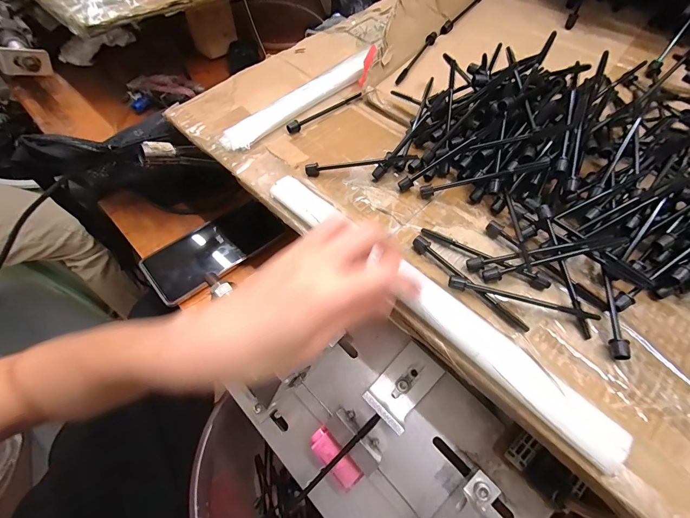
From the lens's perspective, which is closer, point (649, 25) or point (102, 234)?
point (649, 25)

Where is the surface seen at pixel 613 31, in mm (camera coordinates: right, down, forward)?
(313, -265, 386)

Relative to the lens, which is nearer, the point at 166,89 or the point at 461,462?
the point at 461,462

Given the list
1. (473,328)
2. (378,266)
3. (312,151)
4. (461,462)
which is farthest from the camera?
(312,151)

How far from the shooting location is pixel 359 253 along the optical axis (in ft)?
0.619

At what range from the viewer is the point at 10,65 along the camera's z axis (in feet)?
1.623

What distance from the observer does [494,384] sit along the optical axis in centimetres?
21.1

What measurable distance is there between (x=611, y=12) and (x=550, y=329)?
41.7 centimetres

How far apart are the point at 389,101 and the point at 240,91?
6.68 inches

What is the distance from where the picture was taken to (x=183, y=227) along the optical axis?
42.8cm

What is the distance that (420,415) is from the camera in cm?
28.5

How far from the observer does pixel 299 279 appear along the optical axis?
178 mm

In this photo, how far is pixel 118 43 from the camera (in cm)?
62.2

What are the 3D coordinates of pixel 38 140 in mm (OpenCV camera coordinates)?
(-317, -122, 343)

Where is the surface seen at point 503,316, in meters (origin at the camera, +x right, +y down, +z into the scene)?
(0.112, 0.040, 0.235)

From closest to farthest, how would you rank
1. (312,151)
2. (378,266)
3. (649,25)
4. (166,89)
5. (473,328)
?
1. (378,266)
2. (473,328)
3. (312,151)
4. (649,25)
5. (166,89)

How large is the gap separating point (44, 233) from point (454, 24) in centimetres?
83.0

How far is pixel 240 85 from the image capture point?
1.259 ft

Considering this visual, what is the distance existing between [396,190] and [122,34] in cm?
66.4

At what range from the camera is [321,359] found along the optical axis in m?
0.313

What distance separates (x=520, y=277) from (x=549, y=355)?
5.9cm

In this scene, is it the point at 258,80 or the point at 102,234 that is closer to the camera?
the point at 258,80

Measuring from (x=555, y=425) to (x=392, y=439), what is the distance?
0.440ft
